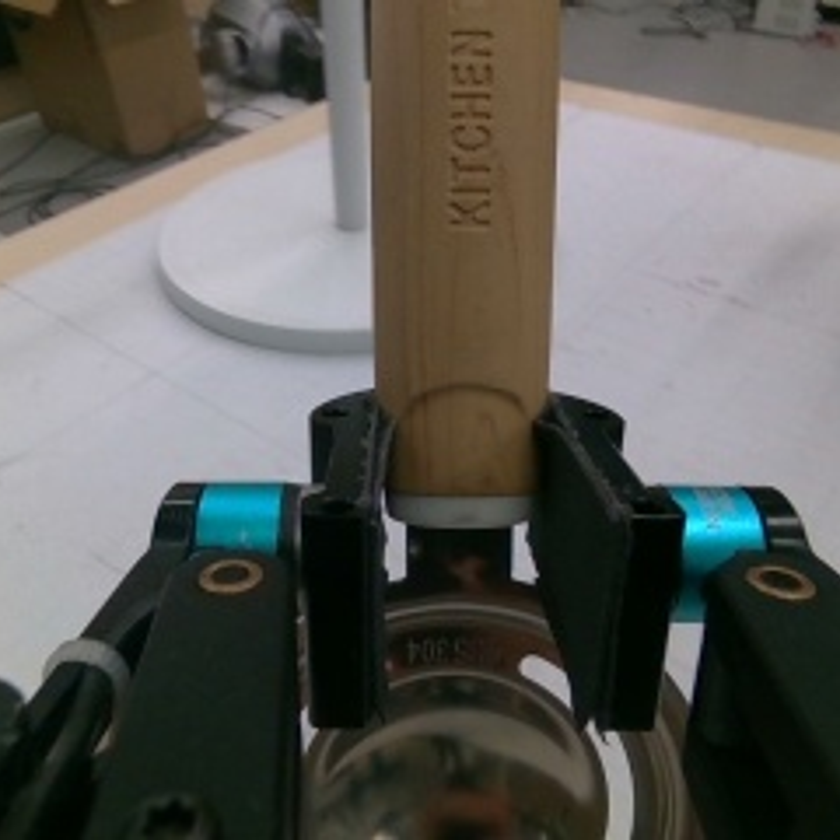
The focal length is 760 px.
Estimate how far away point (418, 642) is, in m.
0.093
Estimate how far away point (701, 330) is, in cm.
34.6
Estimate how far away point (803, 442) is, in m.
0.287
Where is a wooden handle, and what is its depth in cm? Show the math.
Pixel: (463, 54)
Endpoints: (376, 264), (551, 264)
Span in the image = 551 - 376 = 175 px
Actual span ≈ 2.2 cm
Depth = focal length * actual span / span in the image = 760 * 2.2 / 175 = 9.6 cm
